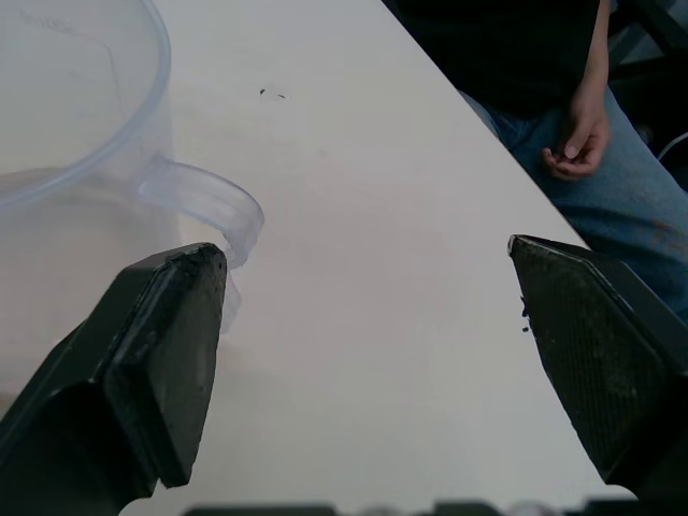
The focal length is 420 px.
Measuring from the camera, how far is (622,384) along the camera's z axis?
0.206 ft

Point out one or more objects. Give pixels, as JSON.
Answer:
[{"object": "cup handle", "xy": [203, 203]}]

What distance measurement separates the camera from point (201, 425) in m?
0.076

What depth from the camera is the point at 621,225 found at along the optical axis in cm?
67.8

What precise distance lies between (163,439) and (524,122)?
84.3 centimetres

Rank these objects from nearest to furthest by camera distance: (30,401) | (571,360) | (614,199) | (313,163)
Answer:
(30,401) < (571,360) < (313,163) < (614,199)

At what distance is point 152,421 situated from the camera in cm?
6.1

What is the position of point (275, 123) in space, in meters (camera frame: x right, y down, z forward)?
(-0.041, -0.078, 0.248)

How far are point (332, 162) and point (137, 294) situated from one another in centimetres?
18.7

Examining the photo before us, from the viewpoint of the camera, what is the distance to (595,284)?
70 millimetres

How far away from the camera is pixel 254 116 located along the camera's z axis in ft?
0.805

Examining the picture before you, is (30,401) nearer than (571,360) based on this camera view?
Yes

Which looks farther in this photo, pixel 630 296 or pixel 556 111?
pixel 556 111

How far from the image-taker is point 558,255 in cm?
8.2

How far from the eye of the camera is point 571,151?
717 mm

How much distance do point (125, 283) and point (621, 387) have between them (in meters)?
0.081

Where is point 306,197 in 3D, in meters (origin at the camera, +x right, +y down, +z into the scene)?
(-0.020, -0.030, 0.220)
